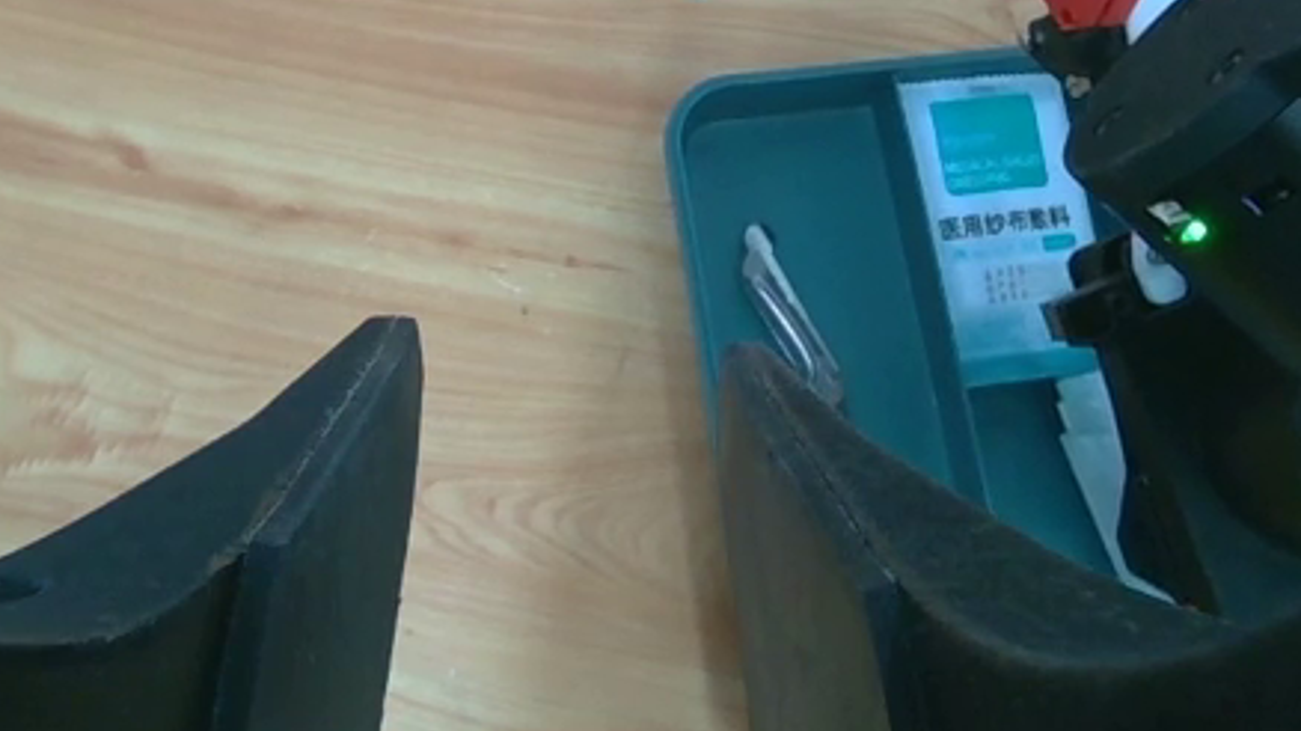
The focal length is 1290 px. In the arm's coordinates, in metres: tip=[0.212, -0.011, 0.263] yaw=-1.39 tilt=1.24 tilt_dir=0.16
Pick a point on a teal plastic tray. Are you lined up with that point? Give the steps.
Teal plastic tray: pixel (785, 135)
Spot straight below the gripper: (530, 566)
Offset right in the image ≈ 0.082 m
Offset up in the image ≈ 0.143 m
Image right, in the arm's axes = (cos(yaw), sin(yaw)) = (cos(-1.39), sin(-1.39)) = (0.180, -0.984)
Image up, in the arm's axes = (-sin(yaw), cos(yaw)) = (0.984, 0.180)
Move = offset right * image right + offset up * image up = 0.082 * (0.180, -0.984) + 0.143 * (0.984, 0.180) = (0.155, -0.055) m
Target = tip + move = (0.212, -0.011) + (0.155, -0.055) = (0.367, -0.066) m
Length of the move = sqrt(0.155^2 + (-0.055)^2) = 0.164 m
Lined up (within 0.02 m)? 0.164 >= 0.02, so no
